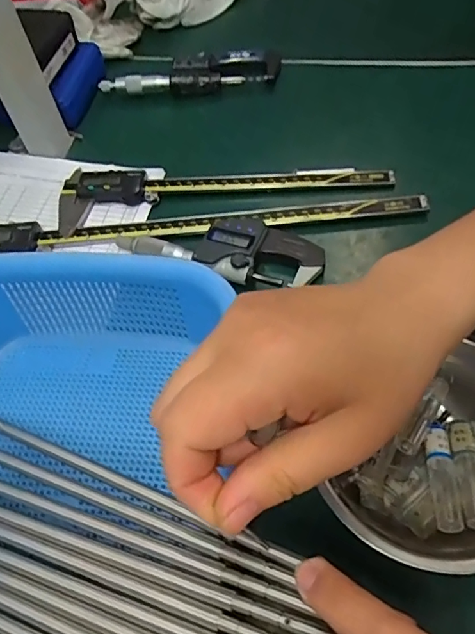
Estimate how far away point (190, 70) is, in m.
0.502
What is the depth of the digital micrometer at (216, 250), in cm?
39.0
